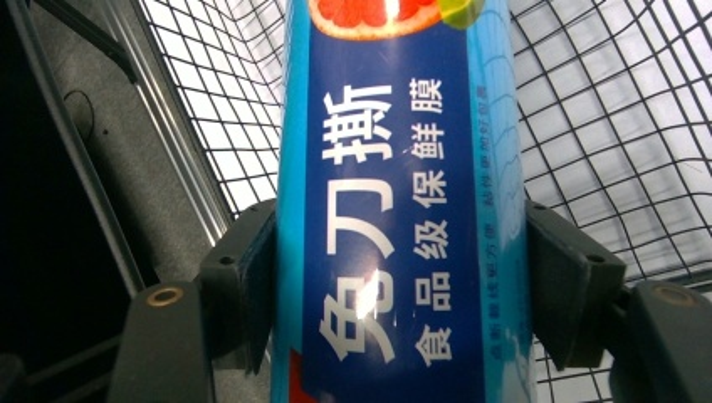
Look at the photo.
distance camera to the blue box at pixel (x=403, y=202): 6.5 cm
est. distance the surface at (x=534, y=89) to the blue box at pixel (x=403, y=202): 13.1 cm
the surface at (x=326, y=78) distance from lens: 7.3 cm
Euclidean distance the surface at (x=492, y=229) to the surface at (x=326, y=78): 4.3 cm
